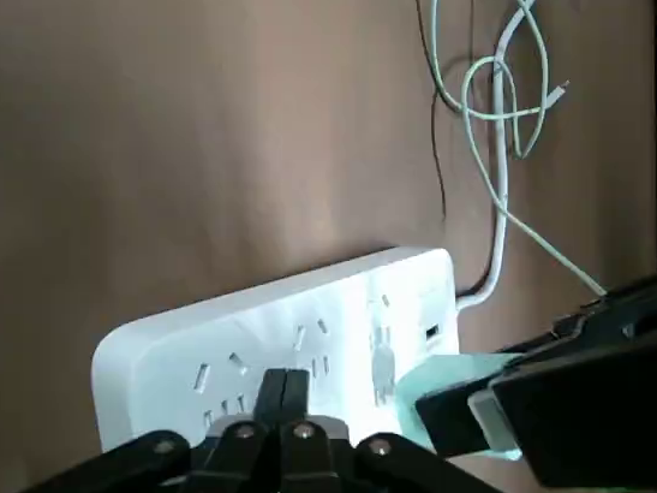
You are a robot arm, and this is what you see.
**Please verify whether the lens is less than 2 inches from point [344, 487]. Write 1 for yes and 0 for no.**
0

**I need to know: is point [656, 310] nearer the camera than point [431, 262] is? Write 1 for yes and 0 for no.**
1

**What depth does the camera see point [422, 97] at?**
11.2 inches

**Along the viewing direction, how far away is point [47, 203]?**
5.2 inches

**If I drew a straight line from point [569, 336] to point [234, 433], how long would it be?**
5.1 inches

